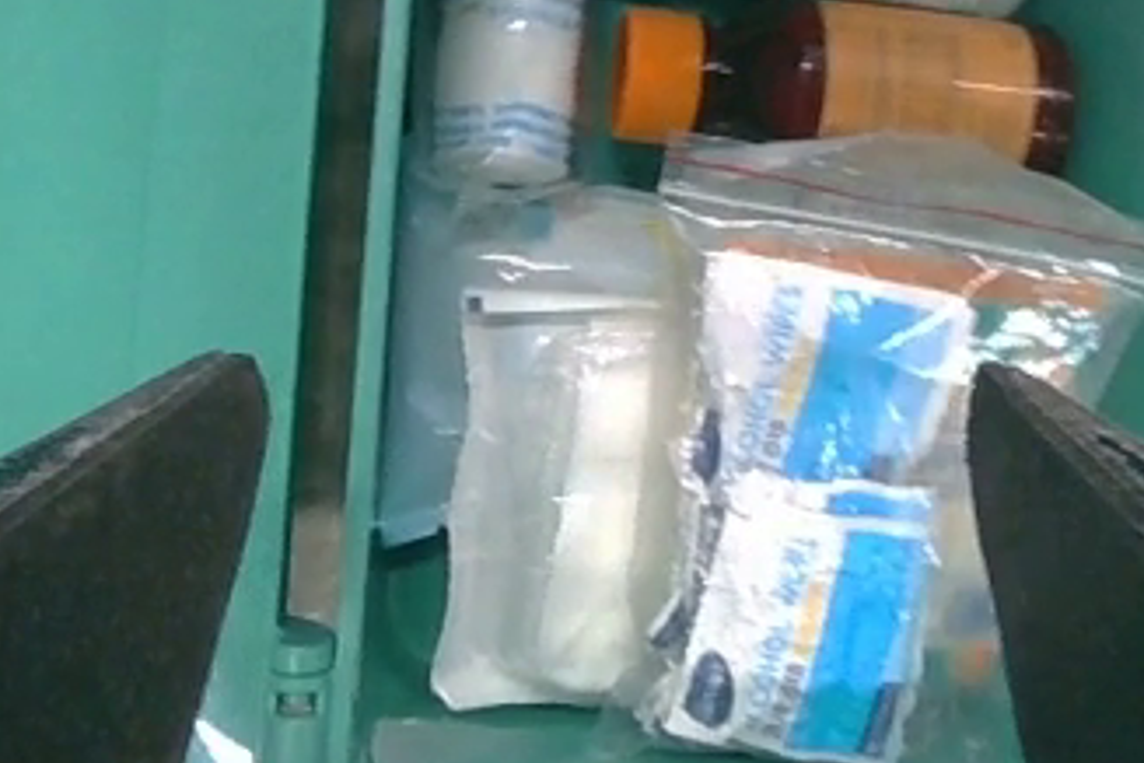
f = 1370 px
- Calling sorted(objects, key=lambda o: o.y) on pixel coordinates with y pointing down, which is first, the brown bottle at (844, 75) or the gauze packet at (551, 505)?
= the brown bottle
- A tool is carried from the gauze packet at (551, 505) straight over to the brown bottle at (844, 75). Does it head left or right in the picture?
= right
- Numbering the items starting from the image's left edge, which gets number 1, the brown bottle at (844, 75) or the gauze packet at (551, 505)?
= the gauze packet
